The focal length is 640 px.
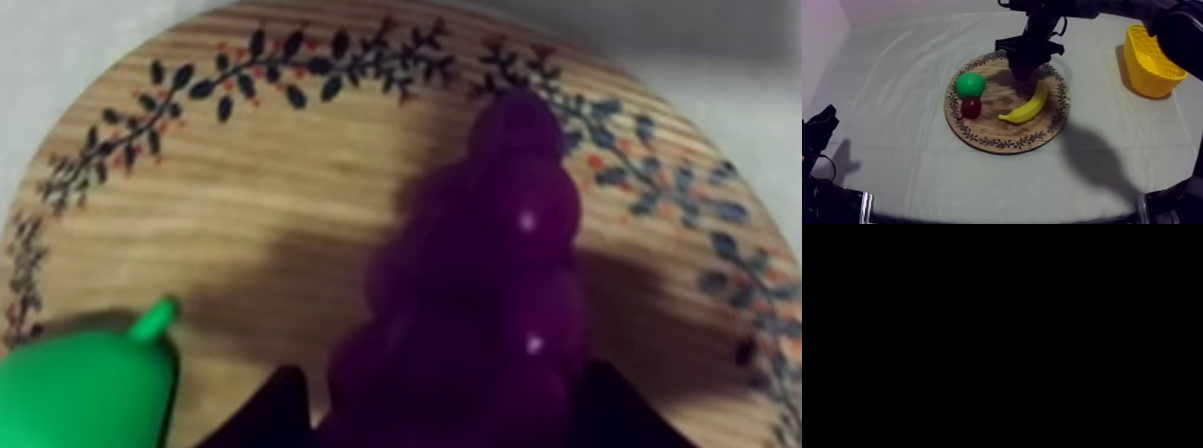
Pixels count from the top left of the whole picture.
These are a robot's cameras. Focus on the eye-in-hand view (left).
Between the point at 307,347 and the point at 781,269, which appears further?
the point at 307,347

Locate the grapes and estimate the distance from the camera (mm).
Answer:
(492, 250), 116 mm

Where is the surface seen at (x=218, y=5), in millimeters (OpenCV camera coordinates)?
(-56, -66, 178)

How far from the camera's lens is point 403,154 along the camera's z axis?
0.542ft

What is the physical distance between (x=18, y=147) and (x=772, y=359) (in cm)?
25.8

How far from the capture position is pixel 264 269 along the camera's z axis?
7.22 inches

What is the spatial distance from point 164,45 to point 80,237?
0.07m

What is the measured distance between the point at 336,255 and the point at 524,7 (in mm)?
85

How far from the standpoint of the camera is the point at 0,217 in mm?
214

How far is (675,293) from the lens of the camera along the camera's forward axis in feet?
0.49

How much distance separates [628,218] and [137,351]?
14.8 centimetres

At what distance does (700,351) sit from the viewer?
0.15m

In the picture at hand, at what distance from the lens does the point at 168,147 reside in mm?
181

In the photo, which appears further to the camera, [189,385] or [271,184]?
[189,385]

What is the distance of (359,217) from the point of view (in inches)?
6.82

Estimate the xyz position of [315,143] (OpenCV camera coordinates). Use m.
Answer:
(-0.023, -0.022, 0.171)

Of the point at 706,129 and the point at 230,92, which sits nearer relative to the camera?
the point at 706,129

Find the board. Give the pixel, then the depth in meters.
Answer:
(260,231), 0.182 meters

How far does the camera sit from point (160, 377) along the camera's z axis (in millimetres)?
187
